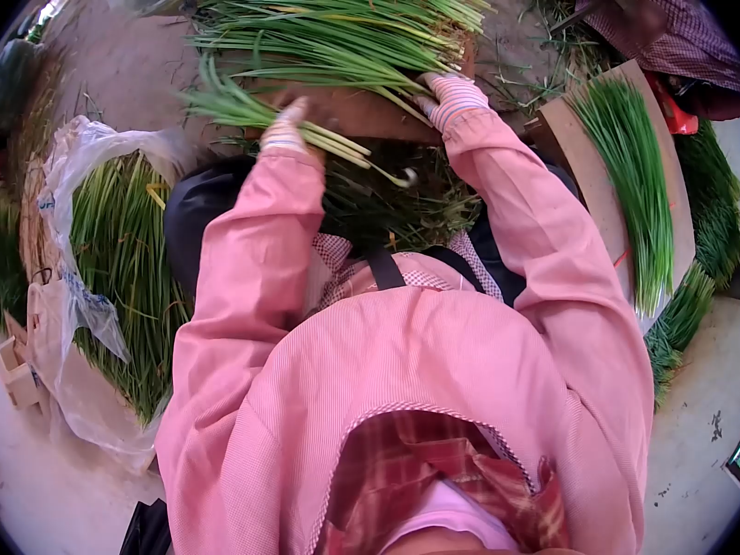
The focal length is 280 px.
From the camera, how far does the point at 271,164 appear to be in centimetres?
26.2

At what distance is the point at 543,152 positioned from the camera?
15.79 inches

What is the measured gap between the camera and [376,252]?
0.381 metres

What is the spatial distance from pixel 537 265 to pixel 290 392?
23.4 centimetres

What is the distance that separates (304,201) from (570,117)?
0.438 metres

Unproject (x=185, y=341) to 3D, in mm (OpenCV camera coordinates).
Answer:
(-180, 62, 229)

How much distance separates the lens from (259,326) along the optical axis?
0.810 ft

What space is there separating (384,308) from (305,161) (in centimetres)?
17.3

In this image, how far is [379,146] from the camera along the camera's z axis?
57.9cm

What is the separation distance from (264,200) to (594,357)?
323 millimetres

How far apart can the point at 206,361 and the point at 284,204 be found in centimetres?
16.7

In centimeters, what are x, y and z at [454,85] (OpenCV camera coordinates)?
(10.8, -24.5, 28.9)

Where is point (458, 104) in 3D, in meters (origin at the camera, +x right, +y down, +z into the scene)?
(0.107, -0.210, 0.286)

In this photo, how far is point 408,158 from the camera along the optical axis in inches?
23.06

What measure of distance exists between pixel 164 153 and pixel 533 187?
20.21 inches

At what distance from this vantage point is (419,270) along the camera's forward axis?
1.133 ft

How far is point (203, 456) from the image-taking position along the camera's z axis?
13.2cm

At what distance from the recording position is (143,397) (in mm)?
430
